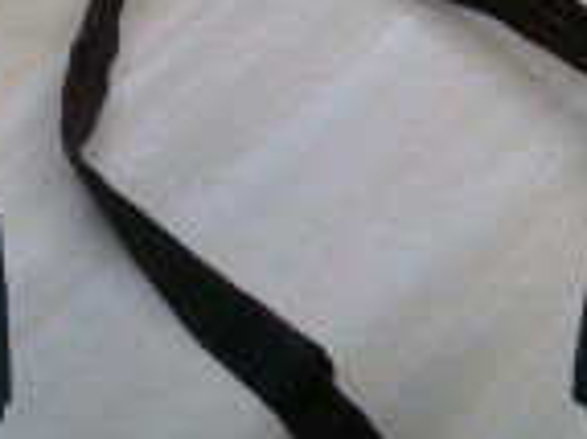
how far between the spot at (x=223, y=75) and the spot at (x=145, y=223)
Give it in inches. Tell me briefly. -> That's roughly 1.5 in.
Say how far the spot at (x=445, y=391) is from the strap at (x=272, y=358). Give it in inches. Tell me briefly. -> roughly 1.2 in
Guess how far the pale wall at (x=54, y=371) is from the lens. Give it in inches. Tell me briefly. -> This image doesn't seem to have a pale wall in it.
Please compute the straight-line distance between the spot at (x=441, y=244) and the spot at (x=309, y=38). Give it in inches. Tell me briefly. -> It comes to 2.1 in.
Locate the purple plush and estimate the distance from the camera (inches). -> This photo doesn't show any purple plush.
